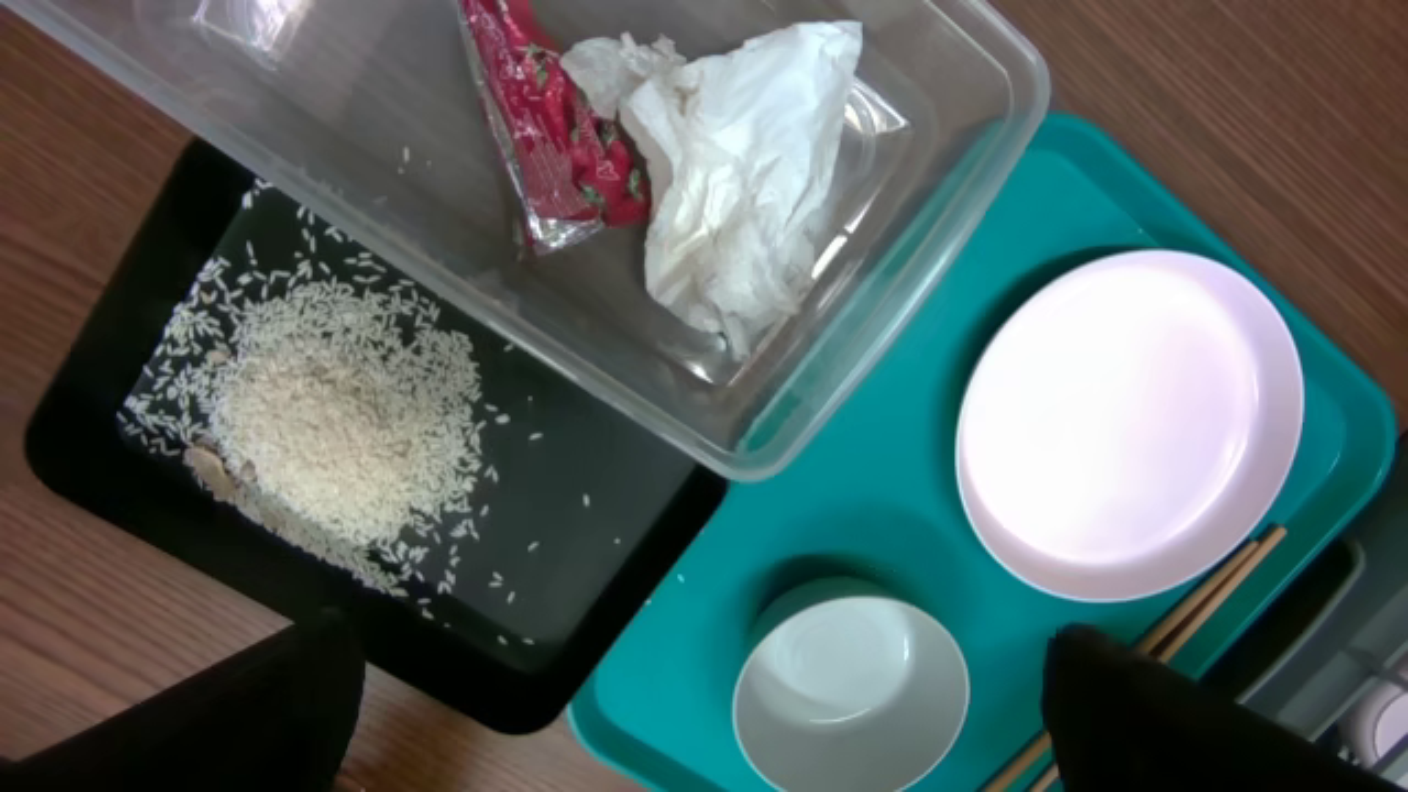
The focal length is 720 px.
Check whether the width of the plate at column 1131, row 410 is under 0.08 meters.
no

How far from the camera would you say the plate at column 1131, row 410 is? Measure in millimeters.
383 millimeters

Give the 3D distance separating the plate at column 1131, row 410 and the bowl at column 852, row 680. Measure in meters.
0.214 meters

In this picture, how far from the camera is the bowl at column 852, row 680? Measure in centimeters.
40.7 centimeters

